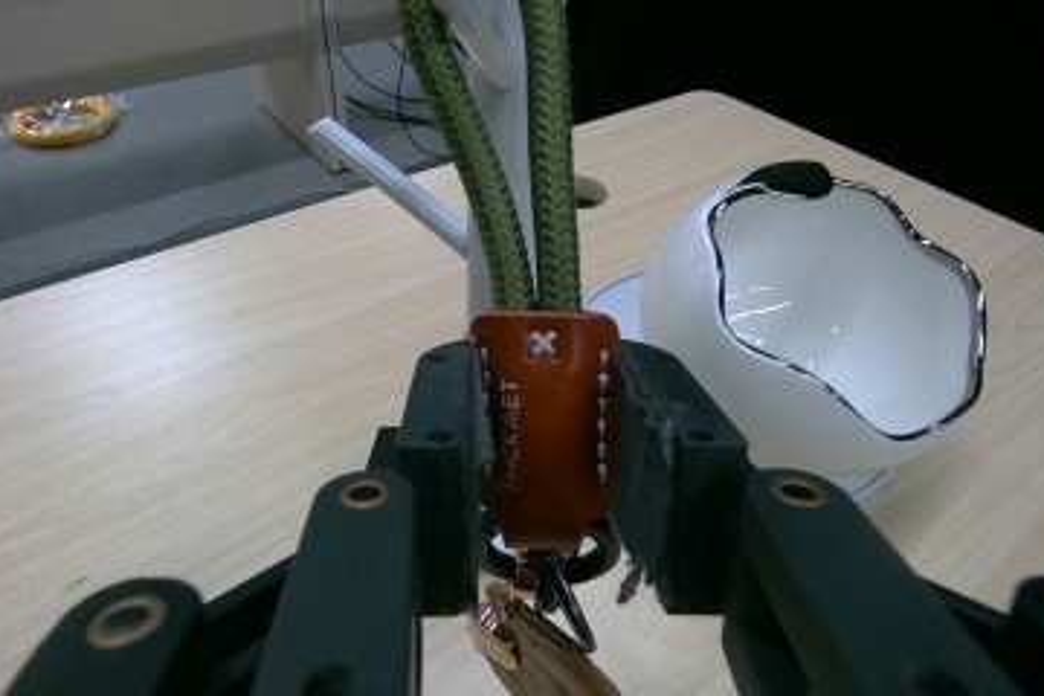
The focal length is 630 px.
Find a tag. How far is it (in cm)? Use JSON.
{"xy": [546, 352], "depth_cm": 9.9}
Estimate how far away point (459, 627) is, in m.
0.238
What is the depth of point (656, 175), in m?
0.501
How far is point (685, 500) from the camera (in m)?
0.077
